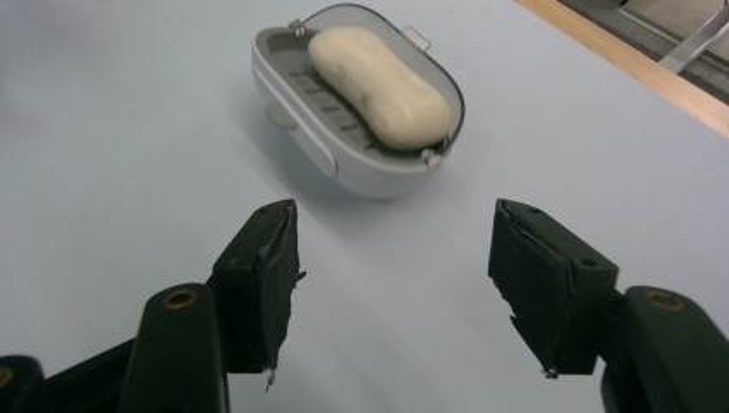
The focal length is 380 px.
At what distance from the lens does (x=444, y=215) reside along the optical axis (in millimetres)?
226

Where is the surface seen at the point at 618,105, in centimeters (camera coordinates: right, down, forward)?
(18.8, -7.4, 27.4)

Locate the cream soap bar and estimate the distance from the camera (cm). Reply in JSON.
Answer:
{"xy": [379, 76], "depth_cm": 19.7}

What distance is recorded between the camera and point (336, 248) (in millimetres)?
215

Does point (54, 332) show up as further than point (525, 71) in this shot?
No

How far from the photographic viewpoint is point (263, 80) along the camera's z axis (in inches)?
8.28

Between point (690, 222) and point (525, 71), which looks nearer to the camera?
point (690, 222)

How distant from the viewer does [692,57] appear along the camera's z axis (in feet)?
3.674

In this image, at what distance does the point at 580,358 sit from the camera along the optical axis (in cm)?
7.1

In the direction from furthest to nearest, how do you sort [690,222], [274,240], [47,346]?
[690,222], [47,346], [274,240]

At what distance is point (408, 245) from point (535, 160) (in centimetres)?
10.7

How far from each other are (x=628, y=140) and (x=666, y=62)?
4.083ft

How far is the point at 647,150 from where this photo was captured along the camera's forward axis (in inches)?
10.07

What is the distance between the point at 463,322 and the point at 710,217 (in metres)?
0.178

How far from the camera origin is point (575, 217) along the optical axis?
22.9 centimetres

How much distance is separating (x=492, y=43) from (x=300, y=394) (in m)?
0.285

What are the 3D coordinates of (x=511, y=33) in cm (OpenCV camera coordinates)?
(12.1, -14.1, 30.5)

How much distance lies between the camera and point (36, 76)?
26.5 centimetres
